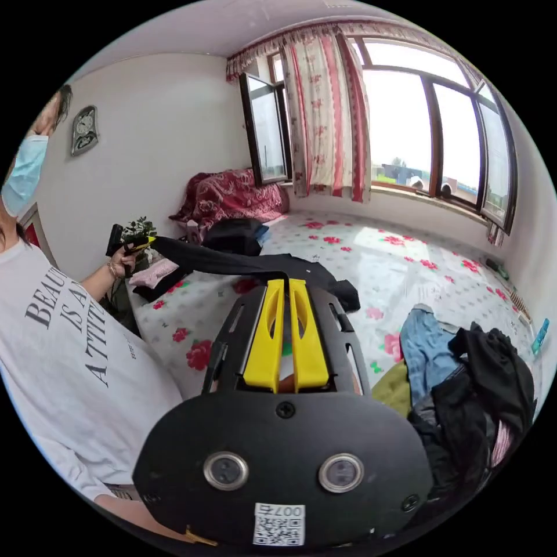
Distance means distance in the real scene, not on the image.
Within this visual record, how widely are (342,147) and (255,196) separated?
3.538 feet

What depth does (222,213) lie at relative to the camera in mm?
1404

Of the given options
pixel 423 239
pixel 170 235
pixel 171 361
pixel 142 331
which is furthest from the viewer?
pixel 170 235

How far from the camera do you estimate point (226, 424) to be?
0.039 m

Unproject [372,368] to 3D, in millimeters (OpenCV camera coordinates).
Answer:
(303, 275, 440)

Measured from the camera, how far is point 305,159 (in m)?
1.476

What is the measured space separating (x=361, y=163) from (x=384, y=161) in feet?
1.338

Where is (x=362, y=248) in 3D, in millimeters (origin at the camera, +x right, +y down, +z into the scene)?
(610, -265, 1094)

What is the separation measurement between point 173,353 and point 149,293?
1.629 ft

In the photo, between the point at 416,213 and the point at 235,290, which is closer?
the point at 235,290

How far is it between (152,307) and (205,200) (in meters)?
1.098

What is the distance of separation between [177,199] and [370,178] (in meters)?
2.005

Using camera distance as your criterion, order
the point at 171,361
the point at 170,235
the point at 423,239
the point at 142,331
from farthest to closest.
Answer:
1. the point at 170,235
2. the point at 423,239
3. the point at 142,331
4. the point at 171,361

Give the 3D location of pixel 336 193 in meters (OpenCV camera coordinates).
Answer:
(0.614, -0.979, 1.545)

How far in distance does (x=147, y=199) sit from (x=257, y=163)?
1.227m

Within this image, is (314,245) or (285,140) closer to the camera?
(314,245)

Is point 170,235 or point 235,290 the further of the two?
point 170,235

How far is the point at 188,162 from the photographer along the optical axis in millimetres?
1337

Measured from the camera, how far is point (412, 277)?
773 millimetres

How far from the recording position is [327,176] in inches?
59.19

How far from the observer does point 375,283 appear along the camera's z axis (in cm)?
77.8

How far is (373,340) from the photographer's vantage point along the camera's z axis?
0.523 metres

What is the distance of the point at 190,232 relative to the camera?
1.431 metres
